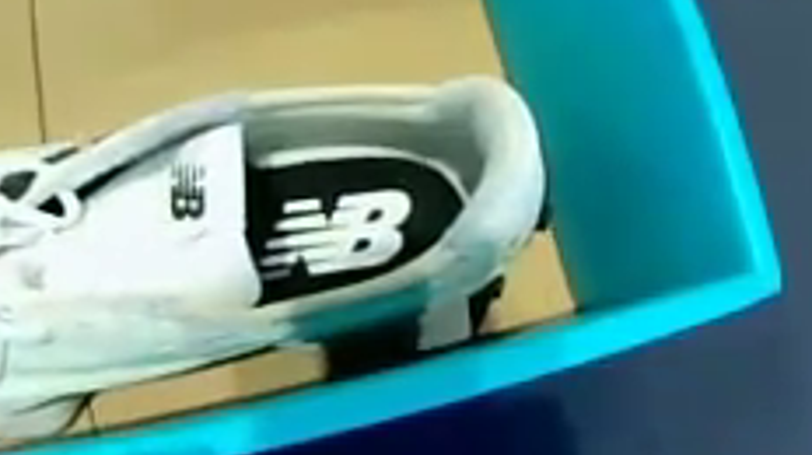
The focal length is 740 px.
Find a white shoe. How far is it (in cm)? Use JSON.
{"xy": [169, 253], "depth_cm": 19.2}
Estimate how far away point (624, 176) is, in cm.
24.9
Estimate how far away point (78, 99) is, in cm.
29.9
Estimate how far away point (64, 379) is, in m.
0.210
